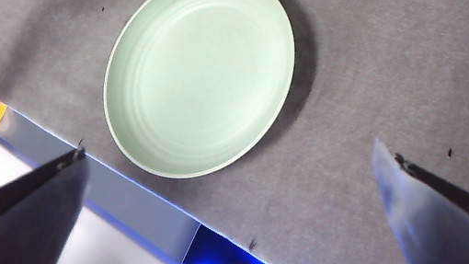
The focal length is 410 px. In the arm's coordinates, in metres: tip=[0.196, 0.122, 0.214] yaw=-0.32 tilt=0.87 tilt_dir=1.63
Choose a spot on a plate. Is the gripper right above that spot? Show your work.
Plate: pixel (200, 71)
Going straight down, the gripper lands at: (344, 220)
Gap right in the image ≈ -0.121 m
Gap up in the image ≈ 0.138 m
Image right, in the arm's axes = (cos(yaw), sin(yaw)) = (cos(-0.32), sin(-0.32)) = (0.949, -0.315)
Image up, in the arm's axes = (-sin(yaw), cos(yaw)) = (0.315, 0.949)
Move = gap right × image right + gap up × image up = -0.121 × (0.949, -0.315) + 0.138 × (0.315, 0.949) = (-0.071, 0.169) m
New position = tip + move = (0.196, 0.122) + (-0.071, 0.169) = (0.125, 0.291) m
Length of the move = √((-0.071)² + 0.169²) = 0.183 m
Lined up (within 0.02 m)? 0.183 ≥ 0.02, so no
